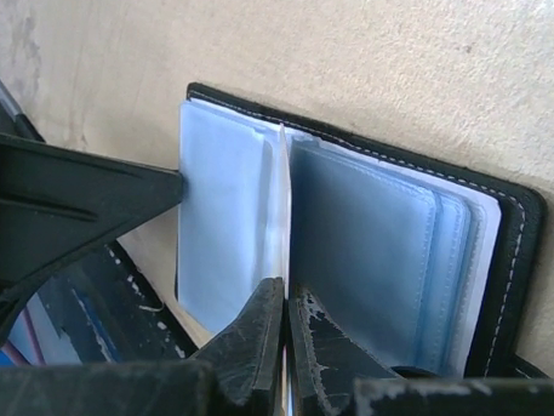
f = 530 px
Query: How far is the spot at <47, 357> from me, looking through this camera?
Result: 455 mm
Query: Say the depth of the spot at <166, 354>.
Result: 275 mm
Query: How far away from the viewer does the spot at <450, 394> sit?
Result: 32 mm
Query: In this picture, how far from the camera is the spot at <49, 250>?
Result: 209 mm
